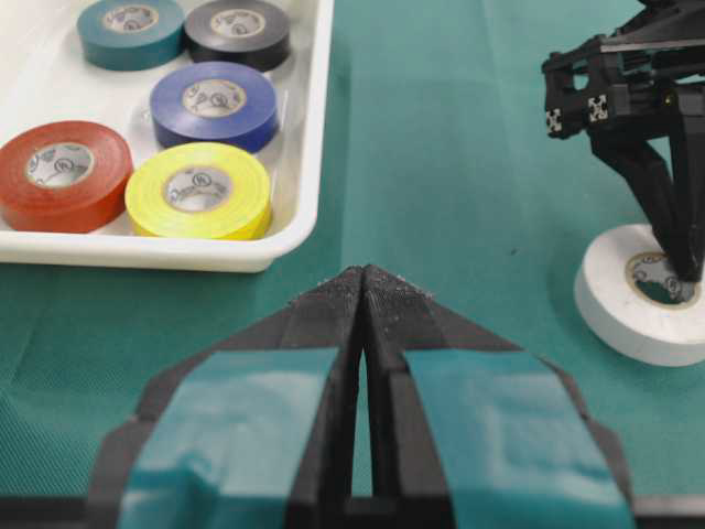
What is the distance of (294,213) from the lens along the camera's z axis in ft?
1.132

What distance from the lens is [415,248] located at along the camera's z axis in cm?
37.4

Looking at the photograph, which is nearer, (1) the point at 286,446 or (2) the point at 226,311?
(1) the point at 286,446

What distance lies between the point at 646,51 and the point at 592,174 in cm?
13.1

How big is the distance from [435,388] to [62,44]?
18.90 inches

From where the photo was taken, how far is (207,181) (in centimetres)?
36.3

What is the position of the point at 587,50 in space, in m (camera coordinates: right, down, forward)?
(0.109, -0.096, 0.310)

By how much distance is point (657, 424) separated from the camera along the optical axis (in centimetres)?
31.1

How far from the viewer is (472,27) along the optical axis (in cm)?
53.1

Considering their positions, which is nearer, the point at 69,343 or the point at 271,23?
the point at 69,343

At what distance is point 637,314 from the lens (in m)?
0.329

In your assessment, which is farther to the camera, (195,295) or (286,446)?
(195,295)

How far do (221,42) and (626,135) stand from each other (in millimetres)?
262

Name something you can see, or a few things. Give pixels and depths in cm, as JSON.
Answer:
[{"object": "white tape roll", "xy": [644, 292], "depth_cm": 35.2}]

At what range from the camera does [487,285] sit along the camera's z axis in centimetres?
36.0

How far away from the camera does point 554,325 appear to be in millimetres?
344

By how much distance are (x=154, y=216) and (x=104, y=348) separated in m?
0.068

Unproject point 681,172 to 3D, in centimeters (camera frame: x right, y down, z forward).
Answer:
(15.0, -4.1, 30.7)
